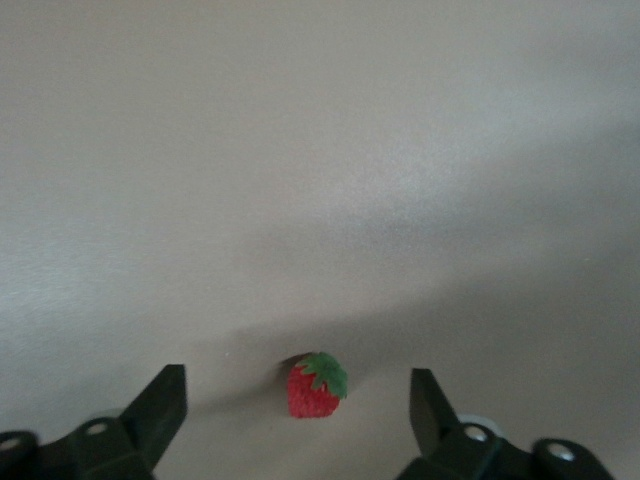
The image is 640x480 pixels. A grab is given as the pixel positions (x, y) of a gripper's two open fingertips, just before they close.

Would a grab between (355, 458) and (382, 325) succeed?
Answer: No

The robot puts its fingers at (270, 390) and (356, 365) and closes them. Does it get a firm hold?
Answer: Yes

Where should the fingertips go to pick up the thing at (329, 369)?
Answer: [[267, 414], [355, 351]]

